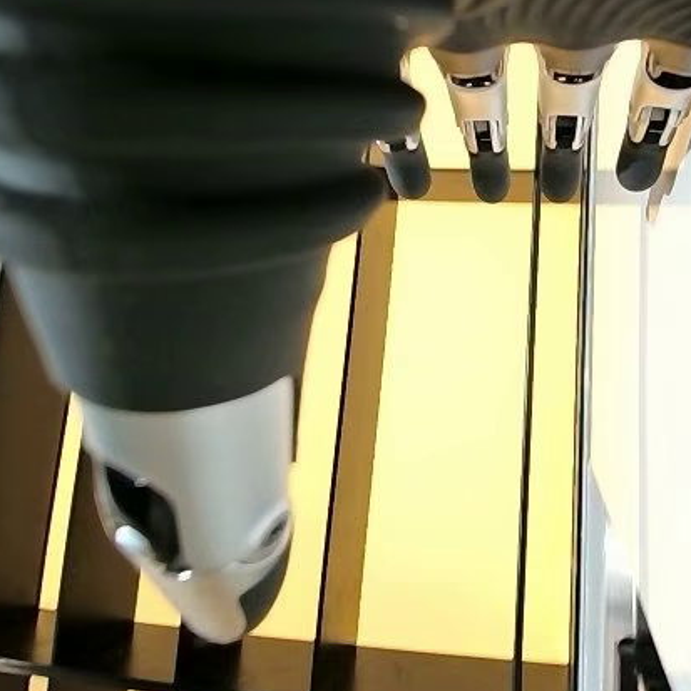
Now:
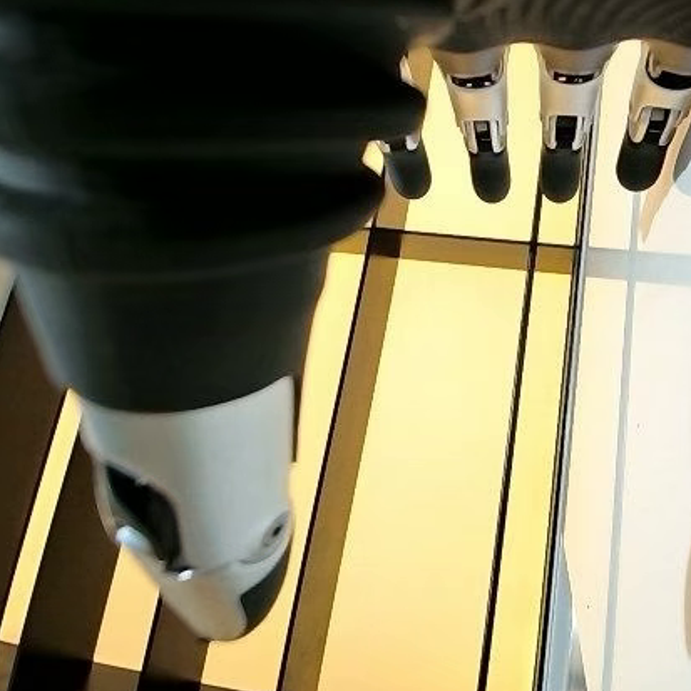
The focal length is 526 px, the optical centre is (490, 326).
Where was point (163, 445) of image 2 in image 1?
on the gripper
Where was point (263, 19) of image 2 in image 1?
on the gripper
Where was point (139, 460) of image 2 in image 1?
on the gripper
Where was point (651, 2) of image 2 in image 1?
on the gripper
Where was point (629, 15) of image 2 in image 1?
on the gripper
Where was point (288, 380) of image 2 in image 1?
on the gripper
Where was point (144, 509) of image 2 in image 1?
on the gripper
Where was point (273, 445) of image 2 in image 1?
on the gripper
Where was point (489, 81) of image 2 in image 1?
on the gripper
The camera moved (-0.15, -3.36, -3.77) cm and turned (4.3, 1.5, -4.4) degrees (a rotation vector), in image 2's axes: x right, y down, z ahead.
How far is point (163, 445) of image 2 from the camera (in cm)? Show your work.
Same point in image 1: it moves with the camera, so can't triangulate
Depth by eye: about 6.1 cm
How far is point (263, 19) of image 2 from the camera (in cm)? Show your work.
Same point in image 1: it moves with the camera, so can't triangulate
Depth by eye: about 4.7 cm
